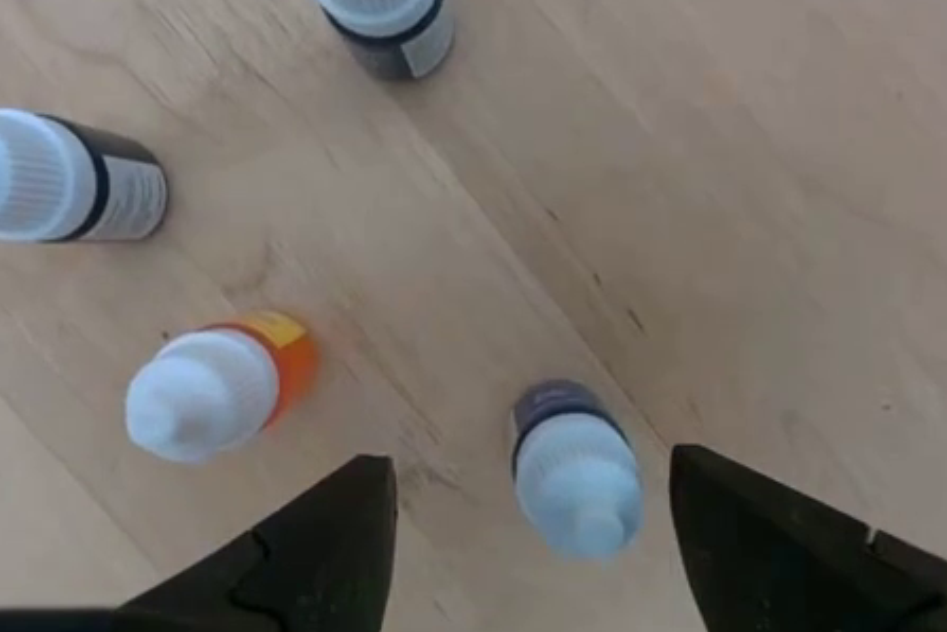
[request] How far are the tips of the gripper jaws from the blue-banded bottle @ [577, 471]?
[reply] 0.9 inches.
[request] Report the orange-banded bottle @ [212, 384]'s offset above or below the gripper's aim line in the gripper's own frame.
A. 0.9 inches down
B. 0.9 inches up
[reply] B. 0.9 inches up
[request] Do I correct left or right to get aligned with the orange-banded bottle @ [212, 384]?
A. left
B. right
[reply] A. left
